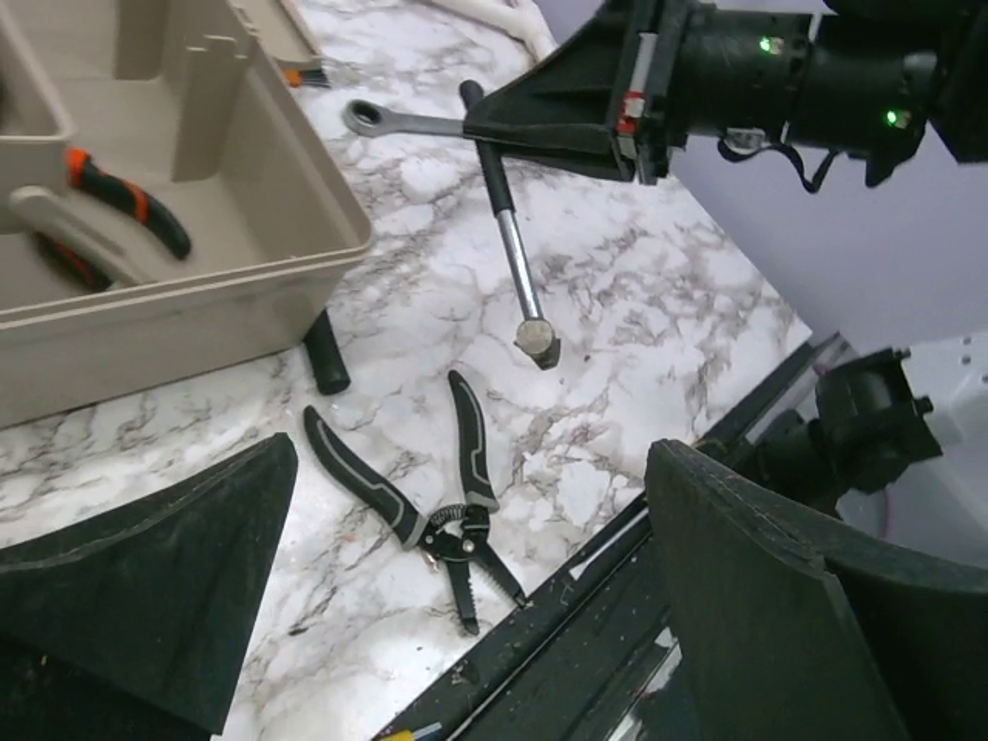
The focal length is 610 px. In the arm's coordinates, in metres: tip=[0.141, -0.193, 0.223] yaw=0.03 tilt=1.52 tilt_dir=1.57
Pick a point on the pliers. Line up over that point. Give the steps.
Pliers: at (423, 533)
Spot straight below the gripper: (289, 639)
Gap right in the picture ≈ 0.064 m
Gap up in the picture ≈ 0.065 m
Picture right, in the arm's axes = (cos(yaw), sin(yaw)) = (cos(0.03), sin(0.03)) = (1.000, 0.030)
Picture up, in the arm's axes = (-sin(yaw), cos(yaw)) = (-0.030, 1.000)
Move = gap right · picture right + gap up · picture up = 0.064 · (1.000, 0.030) + 0.065 · (-0.030, 1.000) = (0.062, 0.067) m
Goal = tip + move = (0.141, -0.193) + (0.062, 0.067) = (0.203, -0.126) m
Length of the move = √(0.062² + 0.067²) = 0.091 m
Lined up to begin with (within 0.02 m)? 0.091 ≥ 0.02, so no
